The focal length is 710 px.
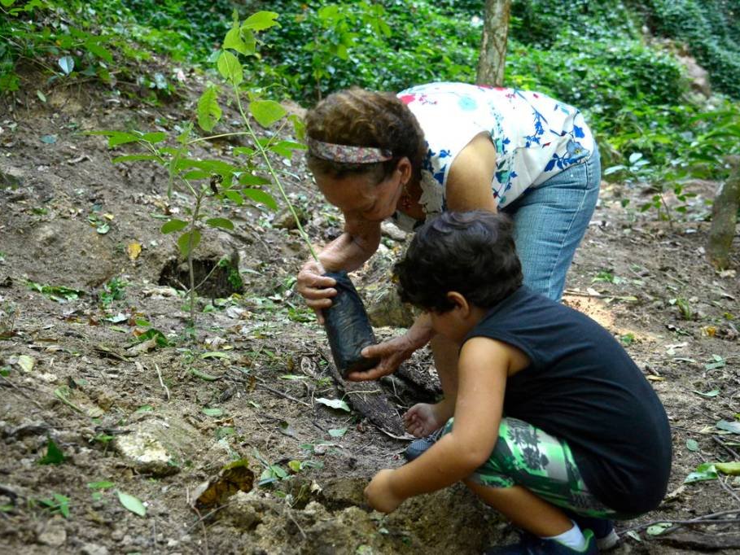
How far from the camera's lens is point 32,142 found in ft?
13.6

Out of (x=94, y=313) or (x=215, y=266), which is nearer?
(x=94, y=313)

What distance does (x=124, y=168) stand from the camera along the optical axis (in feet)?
14.1

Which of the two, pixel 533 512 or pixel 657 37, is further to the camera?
pixel 657 37

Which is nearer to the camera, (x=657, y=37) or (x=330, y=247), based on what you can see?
(x=330, y=247)

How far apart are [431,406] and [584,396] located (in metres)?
0.81

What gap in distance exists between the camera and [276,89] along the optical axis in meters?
7.59

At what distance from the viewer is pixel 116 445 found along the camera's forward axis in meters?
1.95

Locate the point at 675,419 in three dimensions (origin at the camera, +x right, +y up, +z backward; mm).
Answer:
(1172, -545, -2719)

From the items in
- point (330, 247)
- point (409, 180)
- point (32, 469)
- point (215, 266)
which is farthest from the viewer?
point (215, 266)

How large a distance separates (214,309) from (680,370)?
2.21 metres

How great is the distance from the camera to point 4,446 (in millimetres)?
1716

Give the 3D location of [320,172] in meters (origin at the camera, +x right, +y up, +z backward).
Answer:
(-0.15, 0.32, -2.11)

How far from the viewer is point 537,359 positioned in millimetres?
1749

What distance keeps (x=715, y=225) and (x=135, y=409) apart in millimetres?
4866

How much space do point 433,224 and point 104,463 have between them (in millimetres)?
1090

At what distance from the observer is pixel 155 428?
2.10 m

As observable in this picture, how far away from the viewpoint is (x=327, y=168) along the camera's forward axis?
209 cm

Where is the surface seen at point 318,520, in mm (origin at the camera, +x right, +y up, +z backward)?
(-146, -690, -2001)

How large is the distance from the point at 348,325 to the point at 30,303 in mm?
1378

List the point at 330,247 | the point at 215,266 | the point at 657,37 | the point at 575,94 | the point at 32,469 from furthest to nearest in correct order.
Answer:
the point at 657,37
the point at 575,94
the point at 215,266
the point at 330,247
the point at 32,469

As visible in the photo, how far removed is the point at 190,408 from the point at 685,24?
17507 mm

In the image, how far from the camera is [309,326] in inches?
134
